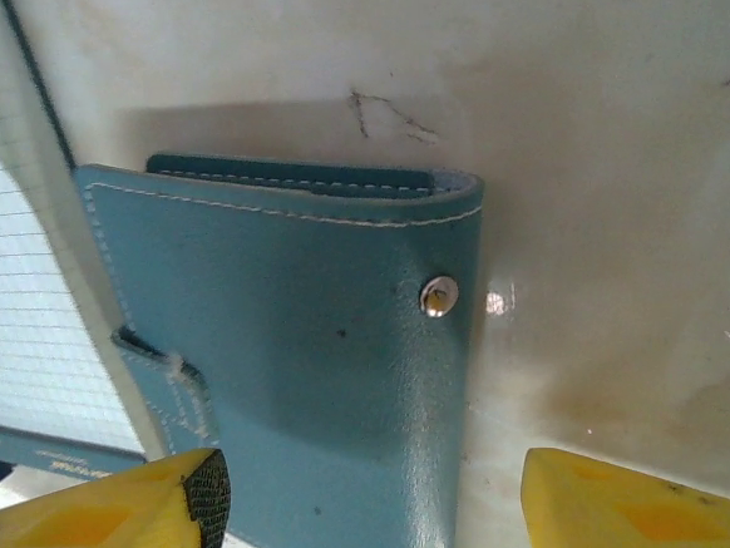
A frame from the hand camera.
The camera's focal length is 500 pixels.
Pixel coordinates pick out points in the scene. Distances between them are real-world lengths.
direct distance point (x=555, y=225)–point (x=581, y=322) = 19 mm
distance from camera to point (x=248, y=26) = 88 mm
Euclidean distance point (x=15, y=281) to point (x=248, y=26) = 91 mm
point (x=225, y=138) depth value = 99 mm
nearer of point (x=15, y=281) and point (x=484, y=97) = point (x=484, y=97)
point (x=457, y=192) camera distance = 75 mm
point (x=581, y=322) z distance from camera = 87 mm
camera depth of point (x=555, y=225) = 82 mm
